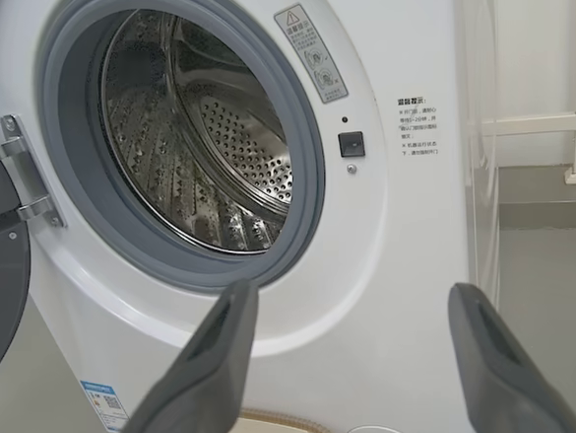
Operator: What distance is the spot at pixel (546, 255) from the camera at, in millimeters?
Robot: Approximately 997 mm.
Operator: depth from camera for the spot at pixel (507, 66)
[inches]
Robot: Approximately 43.2 in.
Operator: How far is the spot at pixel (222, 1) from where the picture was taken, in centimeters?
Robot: Approximately 40.0 cm.
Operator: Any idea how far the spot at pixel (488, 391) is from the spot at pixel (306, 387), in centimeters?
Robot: Approximately 50.1 cm.
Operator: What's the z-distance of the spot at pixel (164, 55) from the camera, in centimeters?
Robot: Approximately 76.2 cm.
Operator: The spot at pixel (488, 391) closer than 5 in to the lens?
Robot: Yes.
